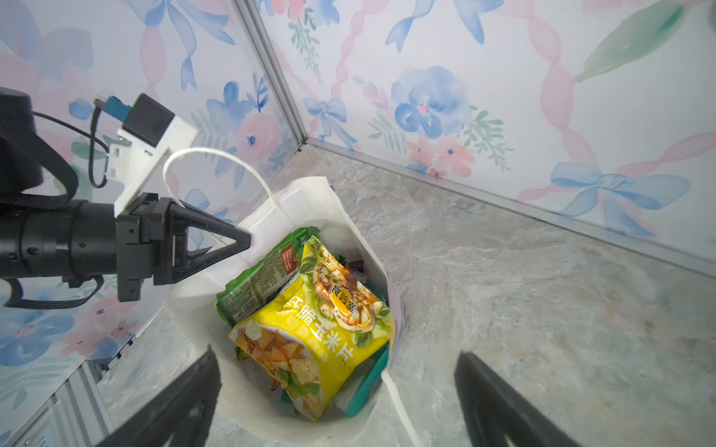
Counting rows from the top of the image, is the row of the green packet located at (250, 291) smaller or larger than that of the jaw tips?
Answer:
smaller
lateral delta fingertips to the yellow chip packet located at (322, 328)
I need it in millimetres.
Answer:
15 to the left
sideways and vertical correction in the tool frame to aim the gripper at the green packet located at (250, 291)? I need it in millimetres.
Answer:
97 to the left and 101 down
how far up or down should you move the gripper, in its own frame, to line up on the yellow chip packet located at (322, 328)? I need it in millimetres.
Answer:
107 down
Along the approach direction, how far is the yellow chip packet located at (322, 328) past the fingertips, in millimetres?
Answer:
113
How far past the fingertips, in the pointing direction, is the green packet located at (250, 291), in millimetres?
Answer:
158
